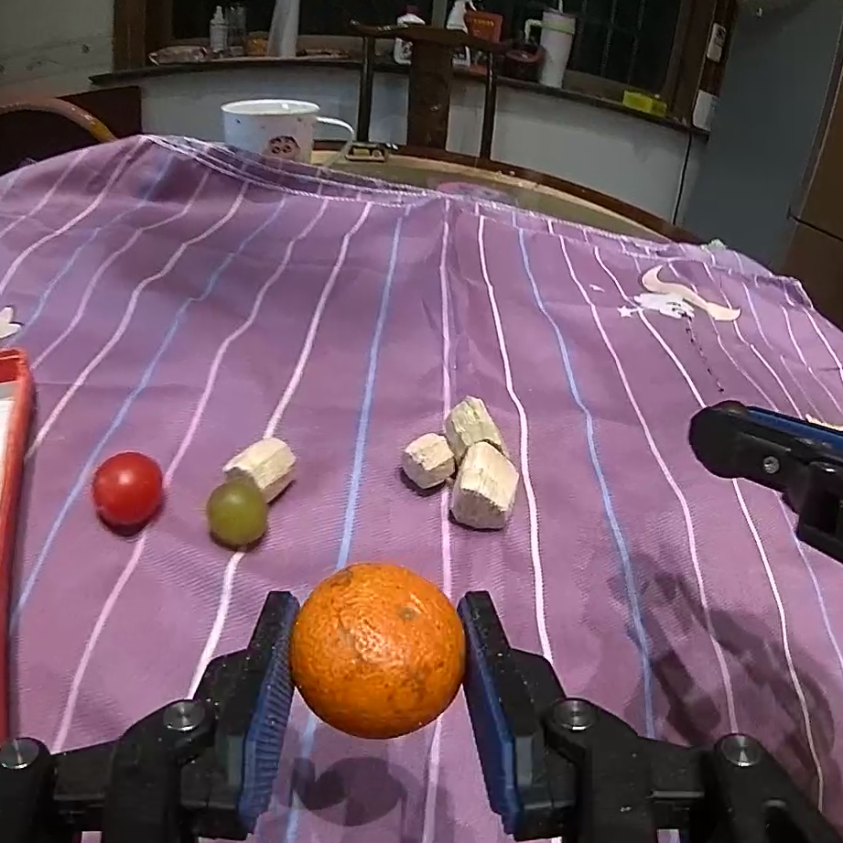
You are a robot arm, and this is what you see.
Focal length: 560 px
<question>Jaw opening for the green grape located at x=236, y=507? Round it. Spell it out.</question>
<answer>one inch</answer>
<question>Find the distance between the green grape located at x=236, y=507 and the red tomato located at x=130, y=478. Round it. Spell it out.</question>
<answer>two inches</answer>
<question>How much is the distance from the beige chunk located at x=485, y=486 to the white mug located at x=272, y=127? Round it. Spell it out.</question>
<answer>seventeen inches</answer>
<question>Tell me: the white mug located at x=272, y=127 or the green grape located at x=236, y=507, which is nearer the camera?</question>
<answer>the green grape</answer>
